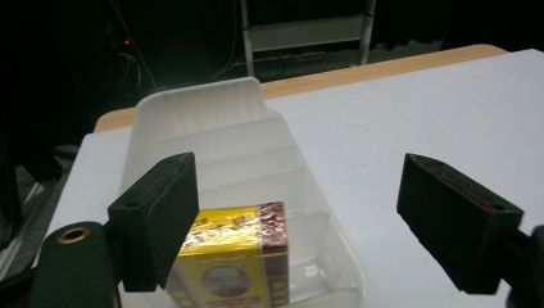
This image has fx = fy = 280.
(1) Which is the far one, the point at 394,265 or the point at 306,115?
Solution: The point at 306,115.
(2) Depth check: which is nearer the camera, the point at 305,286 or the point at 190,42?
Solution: The point at 305,286.
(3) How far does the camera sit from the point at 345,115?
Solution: 39.5 cm.
